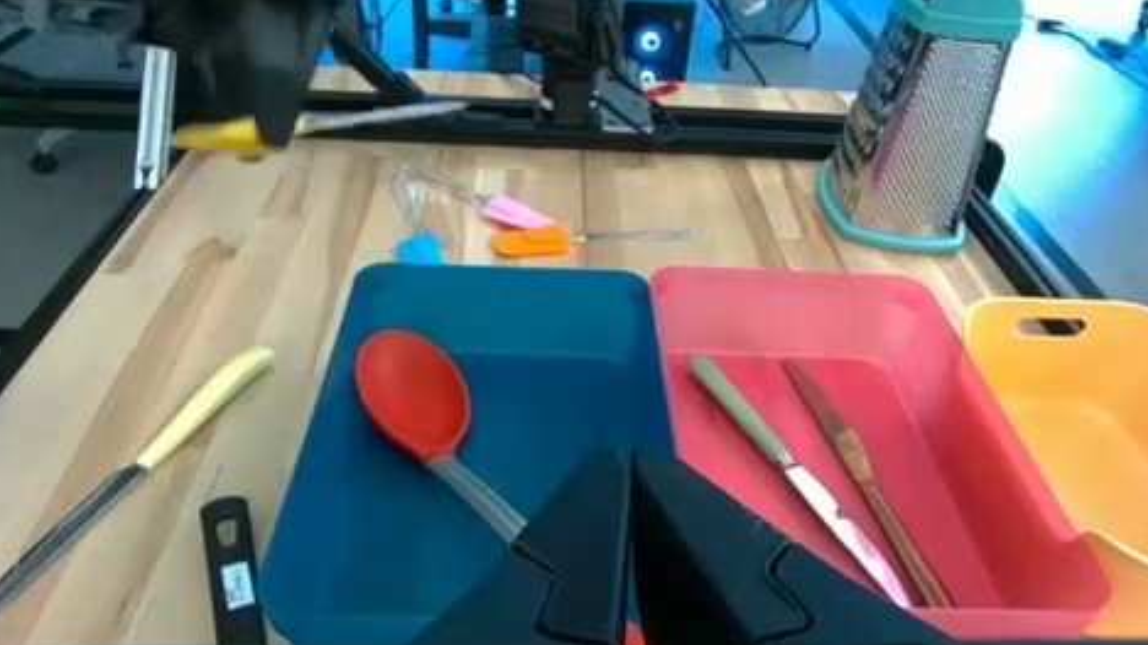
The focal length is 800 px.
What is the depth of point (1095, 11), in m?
3.628
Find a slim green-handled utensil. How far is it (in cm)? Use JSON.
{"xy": [849, 535], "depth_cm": 43.3}
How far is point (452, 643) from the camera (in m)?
0.058
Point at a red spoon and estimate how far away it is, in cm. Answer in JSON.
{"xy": [413, 393], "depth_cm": 47.7}
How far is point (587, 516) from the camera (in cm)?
8.1
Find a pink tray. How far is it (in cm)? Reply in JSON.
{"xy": [859, 327], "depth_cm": 53.9}
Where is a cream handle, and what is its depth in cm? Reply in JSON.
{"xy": [234, 376], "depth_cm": 49.2}
